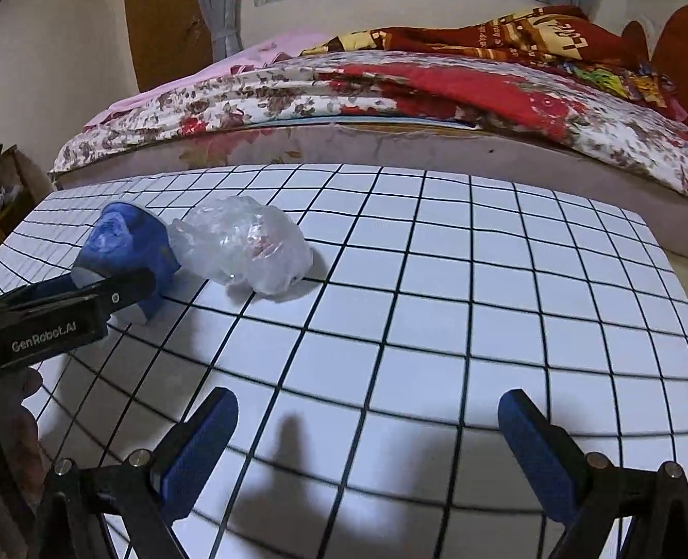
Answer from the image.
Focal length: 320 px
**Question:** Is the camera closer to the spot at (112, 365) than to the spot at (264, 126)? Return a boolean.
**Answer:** True

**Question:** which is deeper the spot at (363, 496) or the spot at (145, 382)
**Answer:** The spot at (145, 382).

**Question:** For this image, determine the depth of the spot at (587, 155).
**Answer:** Roughly 271 millimetres.

